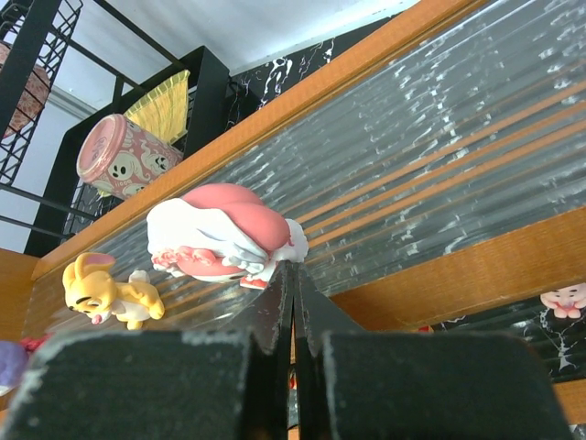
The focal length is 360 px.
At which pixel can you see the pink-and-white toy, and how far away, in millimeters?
(221, 228), 122 millimeters

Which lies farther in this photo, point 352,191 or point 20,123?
point 20,123

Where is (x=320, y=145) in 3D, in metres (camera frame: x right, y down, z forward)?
(0.012, -0.041, 0.187)

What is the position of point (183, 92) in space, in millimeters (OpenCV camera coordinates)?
(-163, -190, 514)

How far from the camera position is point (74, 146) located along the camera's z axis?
71.1 centimetres

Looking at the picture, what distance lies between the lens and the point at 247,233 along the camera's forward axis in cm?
12.5

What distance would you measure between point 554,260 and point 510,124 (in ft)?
0.197

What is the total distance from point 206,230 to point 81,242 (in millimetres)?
223

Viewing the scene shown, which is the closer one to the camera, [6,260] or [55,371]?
[55,371]

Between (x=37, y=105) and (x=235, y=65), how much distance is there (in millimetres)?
287

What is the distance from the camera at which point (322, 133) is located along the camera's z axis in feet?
0.615

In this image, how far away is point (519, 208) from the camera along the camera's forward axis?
0.124 m

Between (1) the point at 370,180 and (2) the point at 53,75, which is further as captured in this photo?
(2) the point at 53,75

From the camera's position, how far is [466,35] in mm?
158

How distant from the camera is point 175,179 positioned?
0.785 feet

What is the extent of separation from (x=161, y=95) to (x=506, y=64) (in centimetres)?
51.8

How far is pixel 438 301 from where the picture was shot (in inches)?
4.64

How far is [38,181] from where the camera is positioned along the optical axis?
71.5 cm
